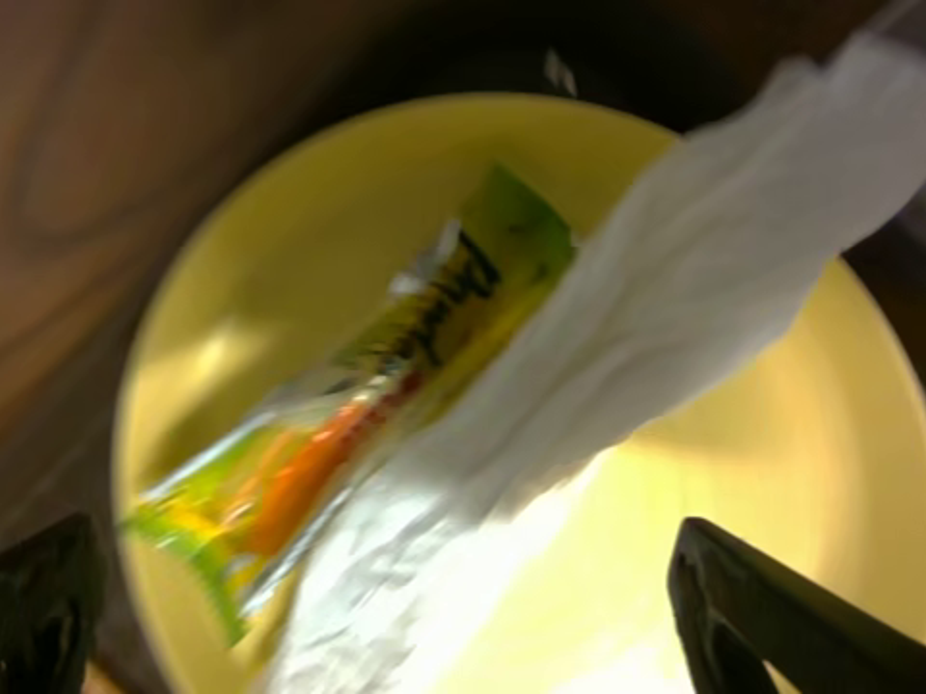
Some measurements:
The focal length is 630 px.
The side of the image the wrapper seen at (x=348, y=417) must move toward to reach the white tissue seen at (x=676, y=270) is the right.
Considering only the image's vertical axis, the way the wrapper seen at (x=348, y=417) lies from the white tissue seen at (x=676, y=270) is down.
